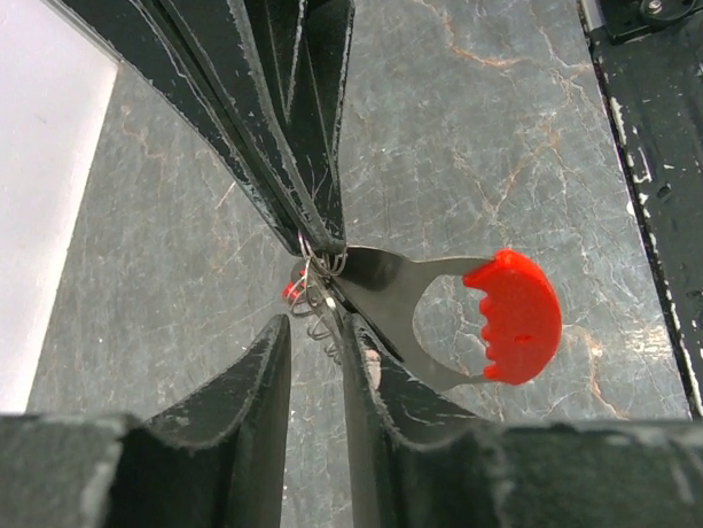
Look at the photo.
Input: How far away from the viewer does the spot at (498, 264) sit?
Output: 6.4 inches.
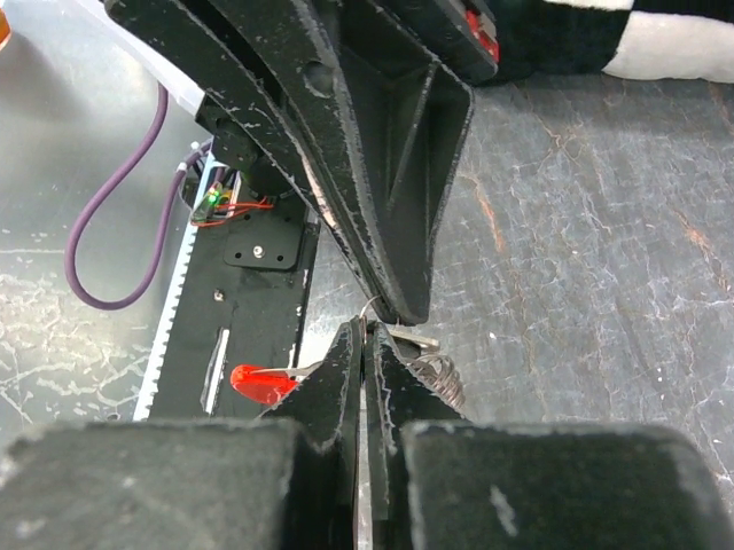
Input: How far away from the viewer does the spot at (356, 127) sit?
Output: 5.1 inches.
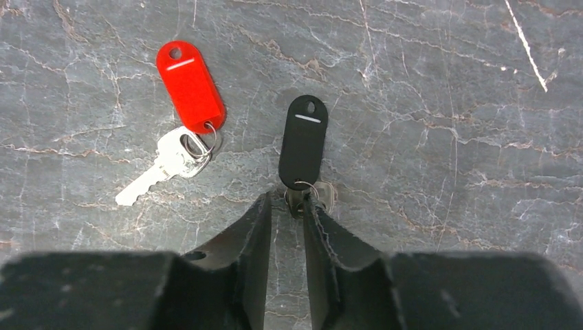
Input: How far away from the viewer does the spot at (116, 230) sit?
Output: 6.0 inches.
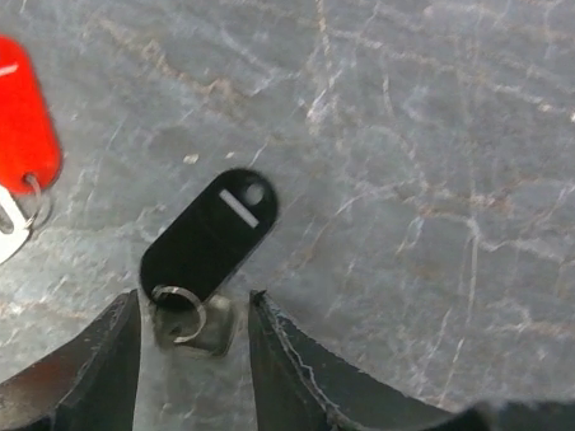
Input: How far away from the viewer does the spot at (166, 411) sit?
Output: 6.2 inches.
